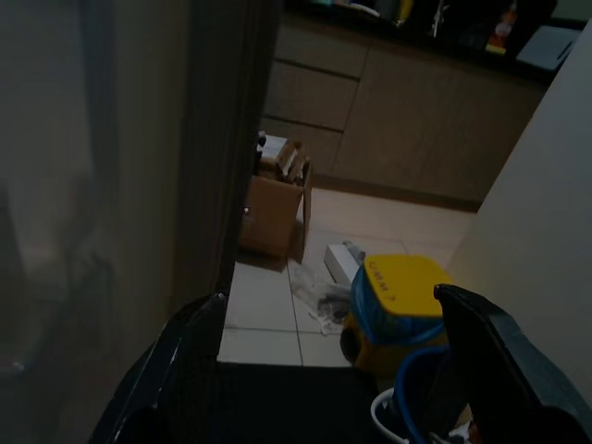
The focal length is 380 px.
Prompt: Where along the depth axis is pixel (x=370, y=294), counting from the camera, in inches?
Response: 37.7in.

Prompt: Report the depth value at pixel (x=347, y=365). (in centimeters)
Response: 103.2cm.

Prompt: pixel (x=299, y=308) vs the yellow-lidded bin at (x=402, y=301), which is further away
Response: Pixel (x=299, y=308).

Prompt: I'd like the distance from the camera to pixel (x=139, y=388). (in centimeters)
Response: 7.0cm.

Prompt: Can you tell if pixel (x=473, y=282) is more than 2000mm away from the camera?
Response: No.

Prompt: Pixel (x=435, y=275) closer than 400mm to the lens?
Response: No.

